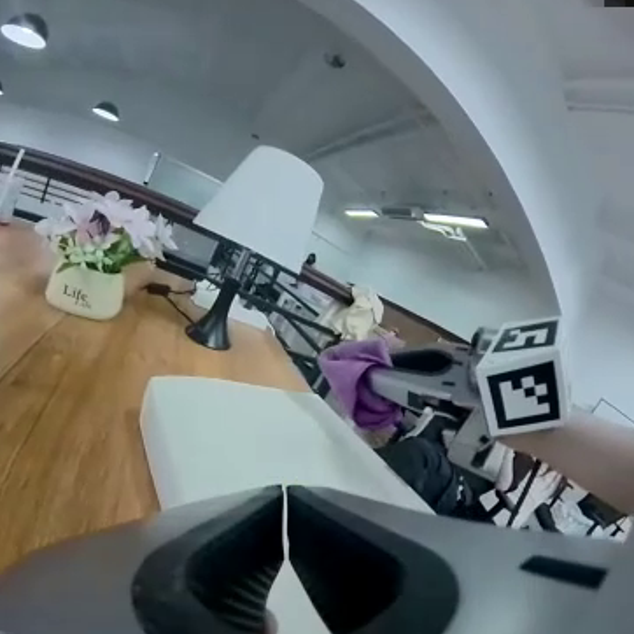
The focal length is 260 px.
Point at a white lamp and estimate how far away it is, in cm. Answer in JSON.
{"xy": [267, 205], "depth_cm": 38.5}
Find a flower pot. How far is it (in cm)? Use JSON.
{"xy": [83, 293], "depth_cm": 33.8}
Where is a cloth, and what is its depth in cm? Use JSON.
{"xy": [344, 365], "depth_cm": 29.1}
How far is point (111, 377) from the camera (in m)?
0.282
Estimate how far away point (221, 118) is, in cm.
353.8
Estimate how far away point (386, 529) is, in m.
0.061
